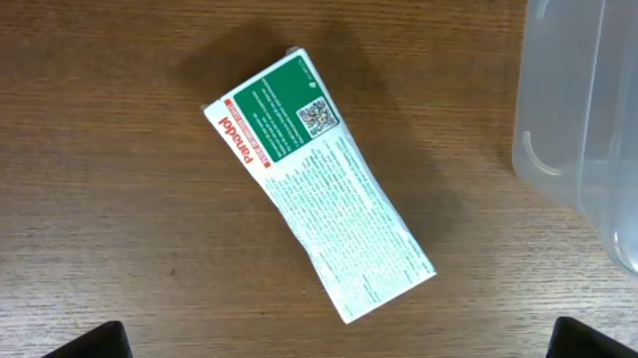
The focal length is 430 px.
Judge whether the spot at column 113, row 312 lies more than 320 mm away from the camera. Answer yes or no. No
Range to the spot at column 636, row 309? 238 mm
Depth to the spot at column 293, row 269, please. 232 mm
